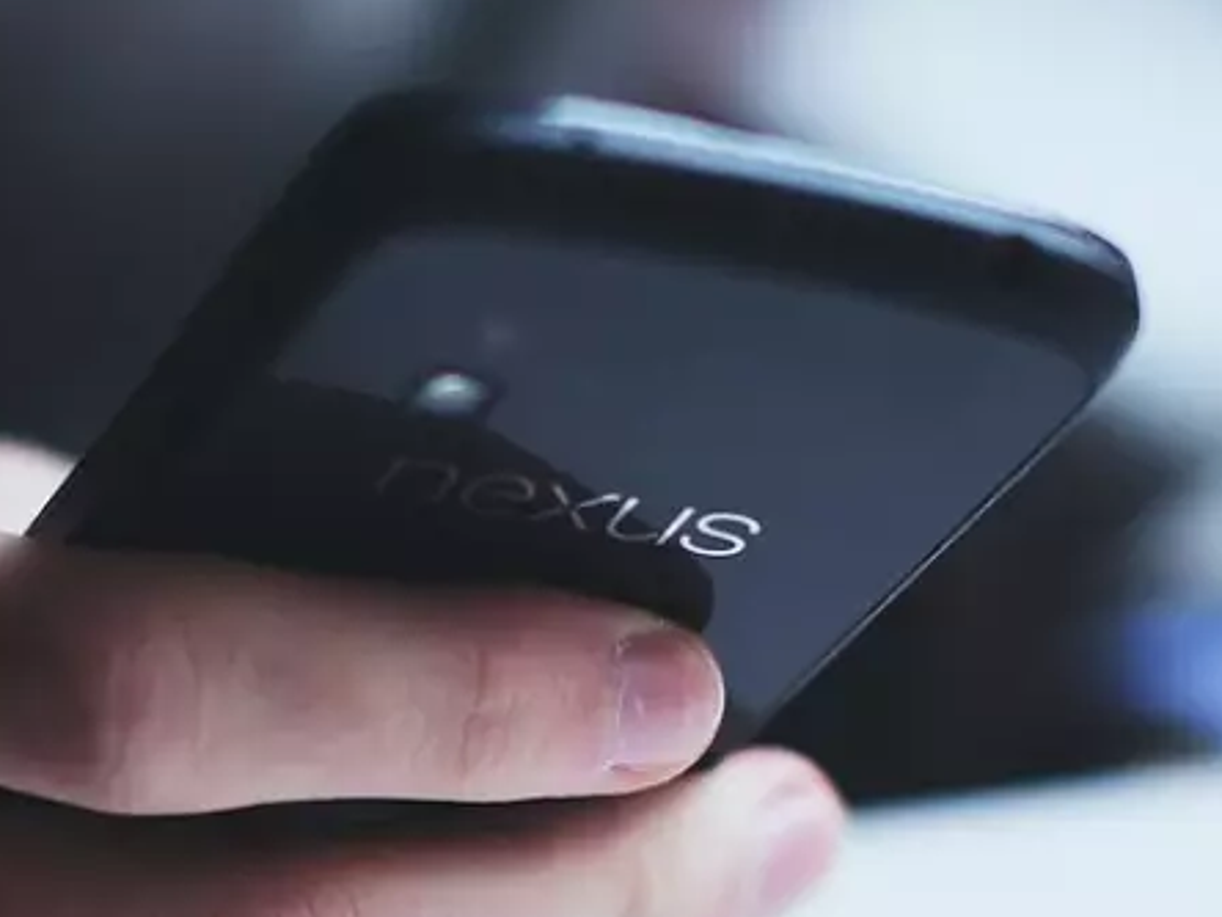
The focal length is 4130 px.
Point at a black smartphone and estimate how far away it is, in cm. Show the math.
Pixel: (612, 373)
Edge pixels: (136, 392), (1116, 364)
Size in the image = sqrt((1116 - 136)^2 + (392 - 364)^2) = 980 px
Real size: about 7.9 cm
Depth = focal length * real size / size in the image = 4130 * 7.9 / 980 = 33.3 cm
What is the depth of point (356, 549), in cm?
35.2
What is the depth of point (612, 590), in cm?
36.4
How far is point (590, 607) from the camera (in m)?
0.362
